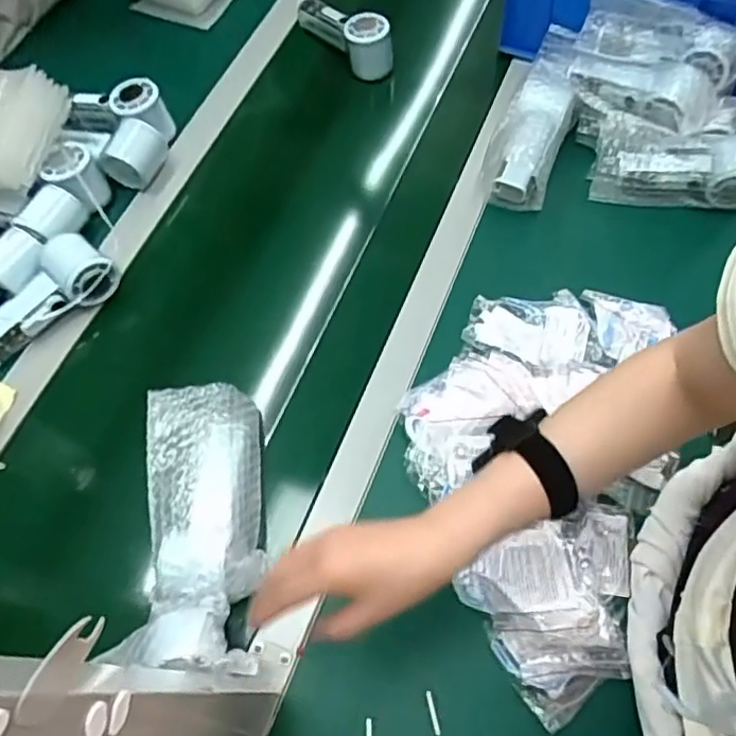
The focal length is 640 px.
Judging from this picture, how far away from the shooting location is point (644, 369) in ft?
1.330

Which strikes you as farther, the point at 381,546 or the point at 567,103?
the point at 567,103

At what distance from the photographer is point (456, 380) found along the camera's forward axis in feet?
2.012

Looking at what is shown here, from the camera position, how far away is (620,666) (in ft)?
1.598

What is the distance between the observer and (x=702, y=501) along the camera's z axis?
0.517 m

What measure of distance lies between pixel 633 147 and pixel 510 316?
0.247 metres

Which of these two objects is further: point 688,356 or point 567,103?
point 567,103

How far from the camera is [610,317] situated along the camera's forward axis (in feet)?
2.116

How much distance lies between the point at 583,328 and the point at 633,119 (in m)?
0.247

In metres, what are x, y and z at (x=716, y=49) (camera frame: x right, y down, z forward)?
(0.377, -0.343, 0.662)

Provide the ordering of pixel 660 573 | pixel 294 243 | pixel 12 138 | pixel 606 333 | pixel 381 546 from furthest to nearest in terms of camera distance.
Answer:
pixel 294 243 → pixel 12 138 → pixel 606 333 → pixel 660 573 → pixel 381 546

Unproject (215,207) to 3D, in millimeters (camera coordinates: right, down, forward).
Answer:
(-298, -320, 1315)

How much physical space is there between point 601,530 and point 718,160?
16.79 inches

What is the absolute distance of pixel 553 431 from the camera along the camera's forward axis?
1.360ft

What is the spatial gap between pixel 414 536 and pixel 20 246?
536 mm

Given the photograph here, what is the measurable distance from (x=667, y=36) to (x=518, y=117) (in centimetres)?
18.2

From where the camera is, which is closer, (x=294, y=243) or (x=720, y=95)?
(x=720, y=95)

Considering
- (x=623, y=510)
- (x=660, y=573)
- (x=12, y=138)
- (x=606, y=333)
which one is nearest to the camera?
(x=660, y=573)

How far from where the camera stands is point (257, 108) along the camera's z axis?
1.115 m

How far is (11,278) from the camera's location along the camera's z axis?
0.683m

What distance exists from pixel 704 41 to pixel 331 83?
1.953 ft

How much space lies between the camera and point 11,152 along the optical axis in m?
0.701

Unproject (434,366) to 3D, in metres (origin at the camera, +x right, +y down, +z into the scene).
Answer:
(0.096, -0.001, 0.886)
